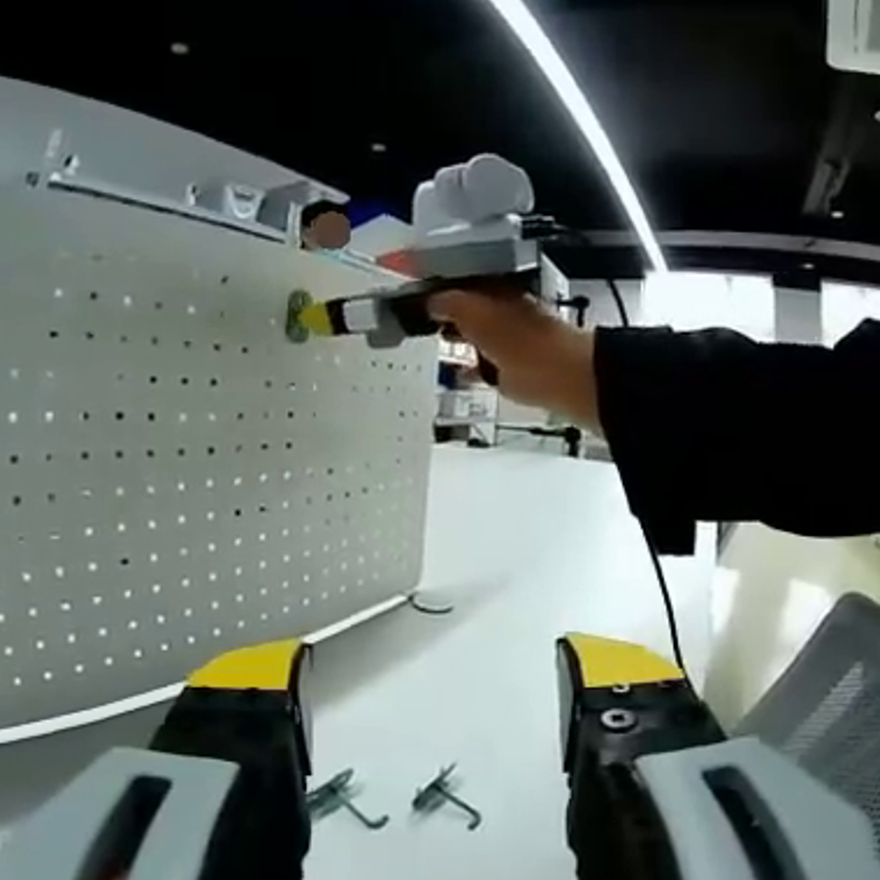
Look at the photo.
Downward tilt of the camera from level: 6°
